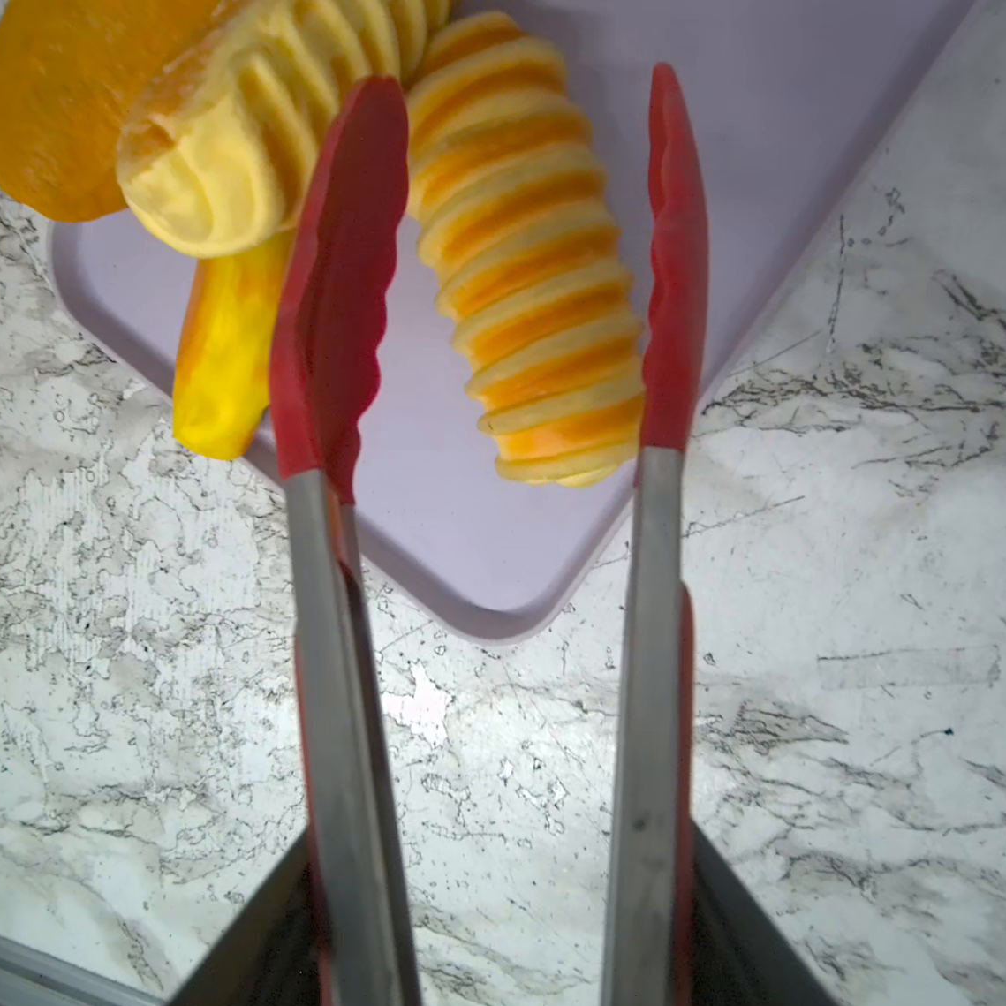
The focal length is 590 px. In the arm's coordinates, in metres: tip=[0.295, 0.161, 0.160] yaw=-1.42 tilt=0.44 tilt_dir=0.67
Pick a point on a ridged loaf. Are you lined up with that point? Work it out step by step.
Ridged loaf: at (535, 302)
Going straight down, the gripper lands at: (582, 611)
Gap right in the image ≈ -0.011 m
Gap up in the image ≈ 0.103 m
Image right, in the arm's axes = (cos(yaw), sin(yaw)) = (cos(-1.42), sin(-1.42)) = (0.150, -0.989)
Image up, in the arm's axes = (-sin(yaw), cos(yaw)) = (0.989, 0.150)
Move = gap right × image right + gap up × image up = -0.011 × (0.150, -0.989) + 0.103 × (0.989, 0.150) = (0.100, 0.026) m
New position = tip + move = (0.295, 0.161) + (0.100, 0.026) = (0.395, 0.187) m
Distance to move = √(0.100² + 0.026²) = 0.103 m
Lined up (within 0.02 m)? 0.103 ≥ 0.02, so no
